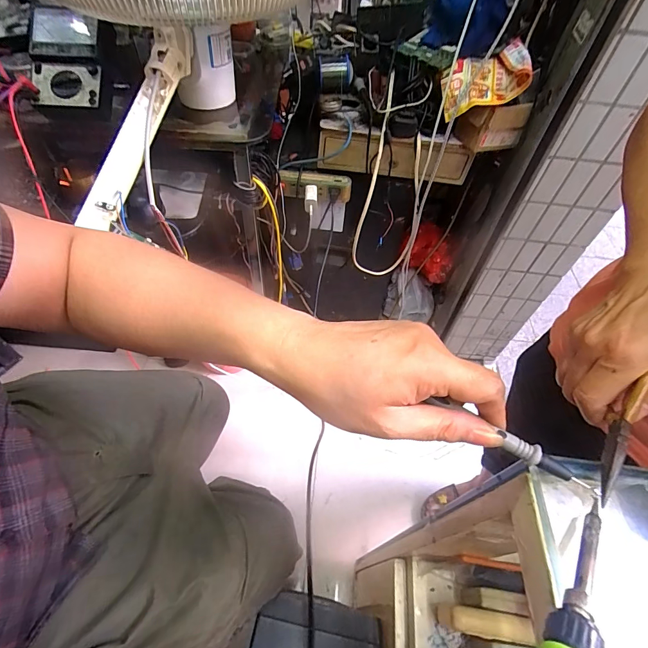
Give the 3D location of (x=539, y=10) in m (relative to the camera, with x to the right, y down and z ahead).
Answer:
(0.412, -0.600, 0.699)

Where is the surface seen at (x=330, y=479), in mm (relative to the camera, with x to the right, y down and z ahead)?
(20, 464, 1089)

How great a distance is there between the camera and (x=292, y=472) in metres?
1.169

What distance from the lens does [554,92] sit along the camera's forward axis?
66.6cm

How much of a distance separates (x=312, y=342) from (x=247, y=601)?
38.1 centimetres

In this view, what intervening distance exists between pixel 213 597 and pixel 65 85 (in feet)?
2.549

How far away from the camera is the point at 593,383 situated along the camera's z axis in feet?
0.835

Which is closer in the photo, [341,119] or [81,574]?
[81,574]

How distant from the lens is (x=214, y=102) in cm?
69.5

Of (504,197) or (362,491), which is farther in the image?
(362,491)

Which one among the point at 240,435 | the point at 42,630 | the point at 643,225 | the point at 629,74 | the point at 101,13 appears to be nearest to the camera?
the point at 643,225

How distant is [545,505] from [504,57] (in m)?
0.843

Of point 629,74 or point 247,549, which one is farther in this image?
point 629,74

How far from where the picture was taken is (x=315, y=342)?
0.237 m

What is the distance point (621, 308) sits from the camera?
0.260 m

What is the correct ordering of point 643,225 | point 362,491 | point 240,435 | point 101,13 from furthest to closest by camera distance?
point 240,435, point 362,491, point 101,13, point 643,225

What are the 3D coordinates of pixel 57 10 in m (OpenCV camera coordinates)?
(-0.442, -0.519, 0.605)

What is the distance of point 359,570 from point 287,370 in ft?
2.715

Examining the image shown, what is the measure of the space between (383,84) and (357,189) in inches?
8.72

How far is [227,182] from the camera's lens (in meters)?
0.739

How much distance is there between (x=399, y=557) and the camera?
524 mm

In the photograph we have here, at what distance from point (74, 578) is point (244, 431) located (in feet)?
2.803

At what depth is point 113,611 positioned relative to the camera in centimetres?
37.1
